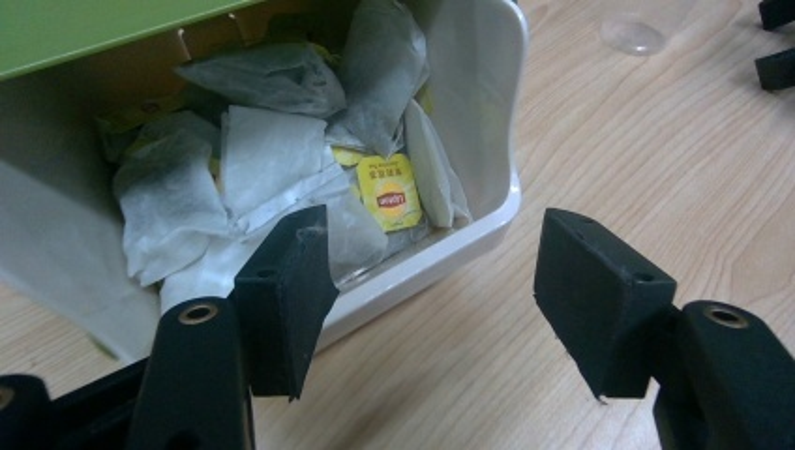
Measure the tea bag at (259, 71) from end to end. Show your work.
Physical span ≈ 5.2 cm
Edges: (197, 61), (339, 85)
Apparent span = √((339 − 197)² + (85 − 61)²) = 144 px
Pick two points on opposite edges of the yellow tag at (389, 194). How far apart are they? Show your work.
Physical span ≈ 3.4 cm
Edges: (380, 155), (398, 230)
Apparent span = √((398 − 380)² + (230 − 155)²) = 77 px
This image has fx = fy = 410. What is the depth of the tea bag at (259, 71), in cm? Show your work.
Depth = focal length × physical span ÷ apparent span = 410 × 5.2 ÷ 144 = 14.8 cm
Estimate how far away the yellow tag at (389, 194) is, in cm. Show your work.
Depth = focal length × physical span ÷ apparent span = 410 × 3.4 ÷ 77 = 18.1 cm
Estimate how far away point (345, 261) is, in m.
0.146
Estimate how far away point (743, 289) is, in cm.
19.3
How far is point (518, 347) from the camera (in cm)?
18.0
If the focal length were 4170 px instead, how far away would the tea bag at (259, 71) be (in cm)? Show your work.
Depth = focal length × physical span ÷ apparent span = 4170 × 5.2 ÷ 144 = 150.6 cm
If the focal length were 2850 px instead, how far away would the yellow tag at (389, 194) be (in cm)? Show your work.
Depth = focal length × physical span ÷ apparent span = 2850 × 3.4 ÷ 77 = 125.8 cm
